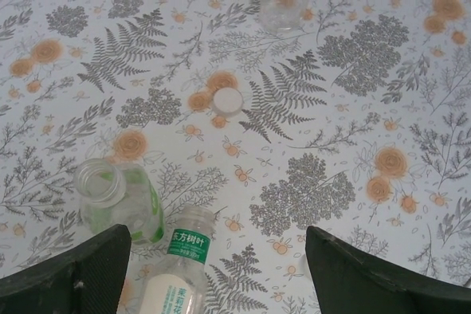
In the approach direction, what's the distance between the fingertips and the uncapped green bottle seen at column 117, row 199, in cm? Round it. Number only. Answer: 6
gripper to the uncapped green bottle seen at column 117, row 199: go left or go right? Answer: left
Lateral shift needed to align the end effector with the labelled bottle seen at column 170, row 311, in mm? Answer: left by 39
